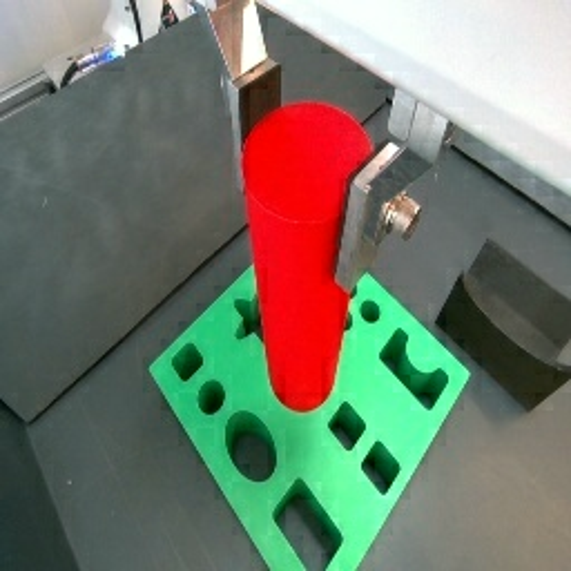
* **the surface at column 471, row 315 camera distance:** 37.7 centimetres.
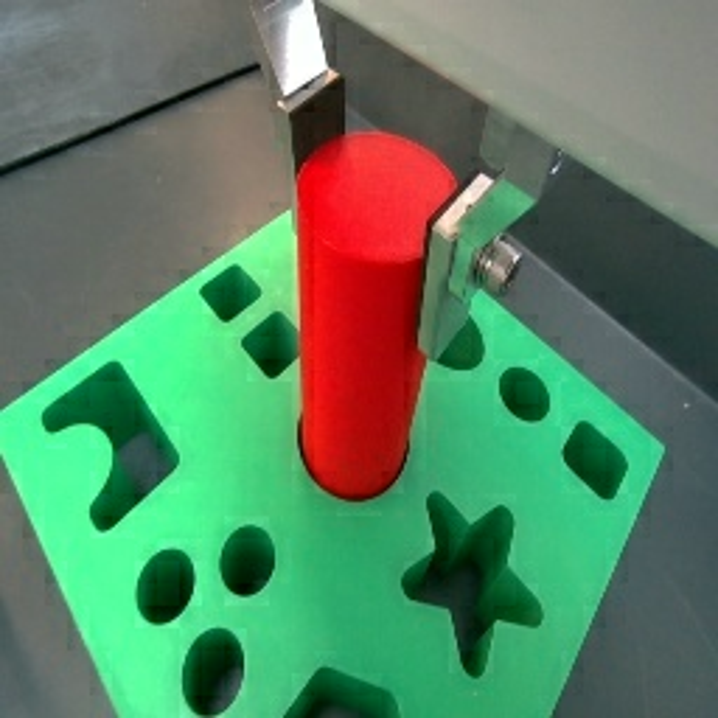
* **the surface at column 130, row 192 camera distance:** 36.1 centimetres.
